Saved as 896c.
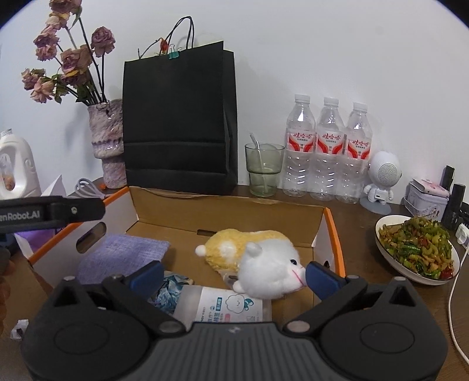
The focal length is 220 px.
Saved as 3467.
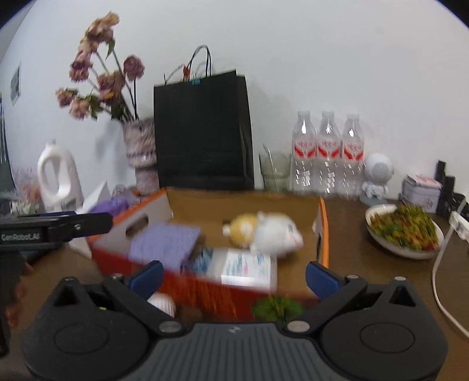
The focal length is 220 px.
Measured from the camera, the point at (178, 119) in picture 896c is 40.7 centimetres away.
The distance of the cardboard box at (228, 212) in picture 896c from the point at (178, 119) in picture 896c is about 23.0 centimetres.
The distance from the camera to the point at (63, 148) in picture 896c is 68.4 centimetres.
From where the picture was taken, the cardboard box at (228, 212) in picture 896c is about 32.7 centimetres away.
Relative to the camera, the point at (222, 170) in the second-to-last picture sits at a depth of 43.0 centimetres.
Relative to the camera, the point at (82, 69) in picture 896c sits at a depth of 32.3 centimetres.
